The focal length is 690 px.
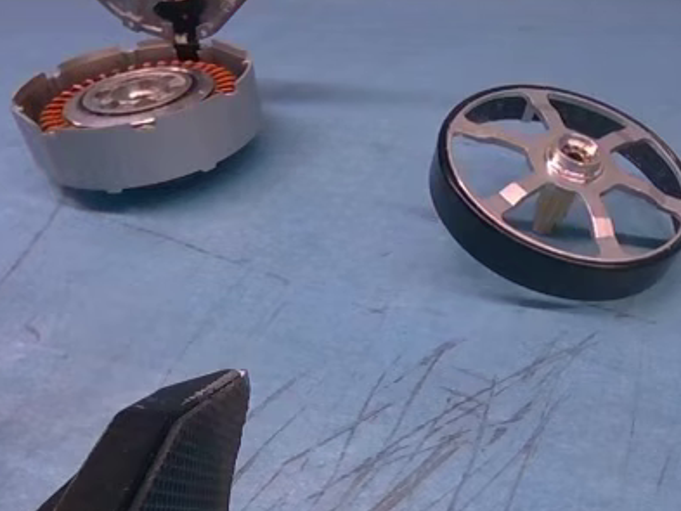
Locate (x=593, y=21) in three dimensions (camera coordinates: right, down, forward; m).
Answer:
(0.153, -0.141, 0.414)

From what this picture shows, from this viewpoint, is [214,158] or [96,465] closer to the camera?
[96,465]

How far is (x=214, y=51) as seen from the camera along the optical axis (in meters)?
0.33

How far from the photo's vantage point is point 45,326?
237mm

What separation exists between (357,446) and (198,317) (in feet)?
0.26

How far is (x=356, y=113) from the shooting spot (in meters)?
0.34

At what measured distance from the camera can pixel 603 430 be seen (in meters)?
0.17

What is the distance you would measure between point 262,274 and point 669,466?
0.14 metres

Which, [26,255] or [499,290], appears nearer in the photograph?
[499,290]

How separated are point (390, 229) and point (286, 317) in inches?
2.26

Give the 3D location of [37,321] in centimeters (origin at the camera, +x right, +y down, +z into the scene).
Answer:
(-10.2, 2.3, 24.0)

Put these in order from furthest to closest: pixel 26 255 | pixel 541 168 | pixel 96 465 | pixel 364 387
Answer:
1. pixel 26 255
2. pixel 541 168
3. pixel 364 387
4. pixel 96 465

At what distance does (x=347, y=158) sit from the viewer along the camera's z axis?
306 mm

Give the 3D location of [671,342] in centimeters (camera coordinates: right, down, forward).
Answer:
(9.5, 2.5, 18.8)

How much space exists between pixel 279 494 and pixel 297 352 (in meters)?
0.05

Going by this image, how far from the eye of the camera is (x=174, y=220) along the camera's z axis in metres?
0.28

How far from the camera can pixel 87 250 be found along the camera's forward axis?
27.2 centimetres

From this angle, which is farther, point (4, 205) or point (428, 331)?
point (4, 205)

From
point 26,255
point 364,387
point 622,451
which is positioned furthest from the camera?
point 26,255

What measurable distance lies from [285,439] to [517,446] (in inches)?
2.35

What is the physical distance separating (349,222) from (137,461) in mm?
194

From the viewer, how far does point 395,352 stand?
7.80 inches

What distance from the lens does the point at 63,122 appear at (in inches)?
11.38
